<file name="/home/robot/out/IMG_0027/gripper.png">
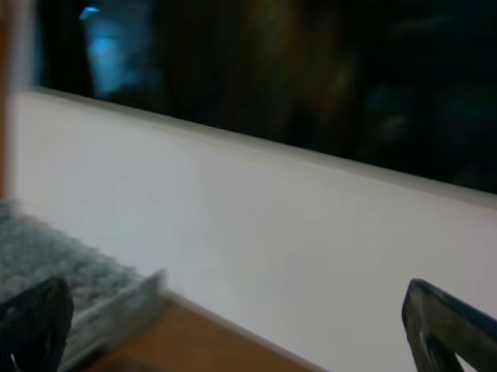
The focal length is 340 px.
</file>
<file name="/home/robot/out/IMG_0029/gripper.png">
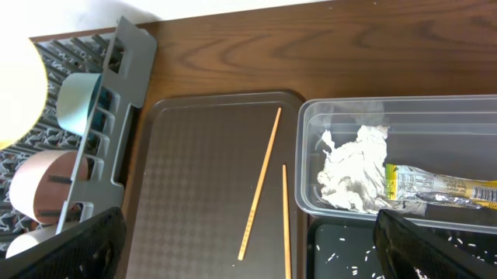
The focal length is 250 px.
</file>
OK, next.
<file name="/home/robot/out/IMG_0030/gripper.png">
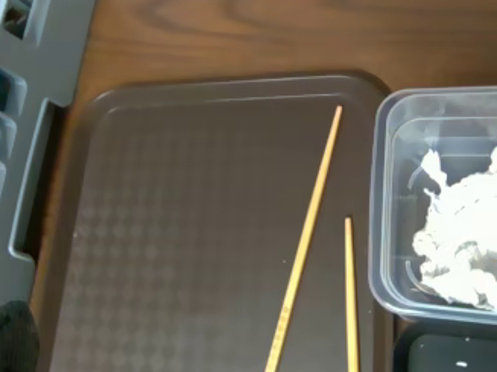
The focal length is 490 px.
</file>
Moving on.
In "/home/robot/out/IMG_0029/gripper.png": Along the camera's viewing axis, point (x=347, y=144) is three hundred forty-four millimetres out.
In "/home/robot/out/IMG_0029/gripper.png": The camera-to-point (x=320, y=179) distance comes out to three hundred forty-five millimetres.
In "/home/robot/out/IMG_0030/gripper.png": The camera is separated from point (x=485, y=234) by three hundred twenty-nine millimetres.
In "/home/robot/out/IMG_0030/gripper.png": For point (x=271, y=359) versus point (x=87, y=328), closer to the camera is point (x=271, y=359).
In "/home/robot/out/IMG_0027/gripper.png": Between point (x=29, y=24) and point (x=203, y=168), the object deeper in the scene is point (x=29, y=24).
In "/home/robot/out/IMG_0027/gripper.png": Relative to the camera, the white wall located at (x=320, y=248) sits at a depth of five hundred eighty-nine millimetres.
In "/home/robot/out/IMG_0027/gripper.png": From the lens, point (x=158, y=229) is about seven hundred thirty-seven millimetres away.
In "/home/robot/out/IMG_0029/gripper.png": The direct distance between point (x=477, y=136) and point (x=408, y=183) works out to one hundred eighteen millimetres.
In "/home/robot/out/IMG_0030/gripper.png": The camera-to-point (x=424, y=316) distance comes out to two hundred seventy-five millimetres.
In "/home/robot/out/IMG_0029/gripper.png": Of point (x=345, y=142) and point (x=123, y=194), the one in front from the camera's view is point (x=345, y=142).
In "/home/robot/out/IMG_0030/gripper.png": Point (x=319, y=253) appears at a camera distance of three hundred eighty-three millimetres.
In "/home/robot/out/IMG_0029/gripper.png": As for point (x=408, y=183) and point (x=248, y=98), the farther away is point (x=248, y=98).
